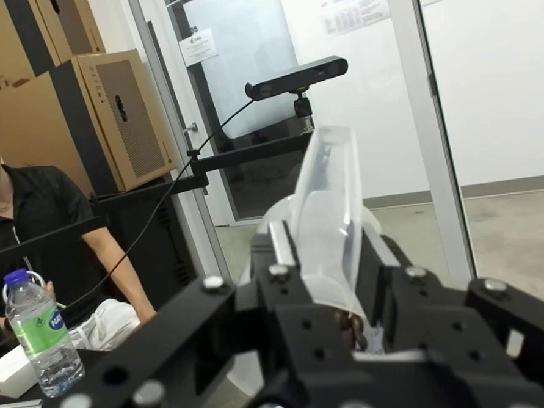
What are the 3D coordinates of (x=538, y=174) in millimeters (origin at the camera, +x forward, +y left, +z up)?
(2786, -1567, 172)

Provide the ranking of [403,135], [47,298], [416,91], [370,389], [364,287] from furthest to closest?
[403,135], [416,91], [47,298], [364,287], [370,389]

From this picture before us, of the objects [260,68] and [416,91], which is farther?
[260,68]

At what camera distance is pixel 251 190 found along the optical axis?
12.278 ft

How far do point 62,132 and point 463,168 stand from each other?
2350 mm

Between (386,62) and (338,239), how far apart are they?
9.582ft

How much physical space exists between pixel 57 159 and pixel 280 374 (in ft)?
6.454

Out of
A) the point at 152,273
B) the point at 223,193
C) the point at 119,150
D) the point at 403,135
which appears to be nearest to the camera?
the point at 119,150

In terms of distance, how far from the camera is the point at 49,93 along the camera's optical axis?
173.6 cm

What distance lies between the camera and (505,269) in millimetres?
2288

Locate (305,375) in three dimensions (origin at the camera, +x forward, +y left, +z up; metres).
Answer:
(0.083, -0.006, -0.032)

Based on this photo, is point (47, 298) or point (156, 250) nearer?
point (47, 298)

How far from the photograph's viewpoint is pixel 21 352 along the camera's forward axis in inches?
27.97

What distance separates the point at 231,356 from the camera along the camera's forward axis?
0.394 feet

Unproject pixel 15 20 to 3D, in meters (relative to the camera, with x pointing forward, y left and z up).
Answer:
(1.703, 1.019, 0.731)

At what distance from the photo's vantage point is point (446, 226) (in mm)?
1369

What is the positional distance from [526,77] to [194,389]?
2.995m

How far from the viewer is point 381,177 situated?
3.147 m

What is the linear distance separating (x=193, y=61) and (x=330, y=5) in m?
1.003

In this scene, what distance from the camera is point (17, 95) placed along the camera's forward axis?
5.904ft

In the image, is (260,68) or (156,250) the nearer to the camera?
(156,250)

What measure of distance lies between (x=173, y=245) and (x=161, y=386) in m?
2.162

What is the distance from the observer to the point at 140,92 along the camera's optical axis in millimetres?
1922
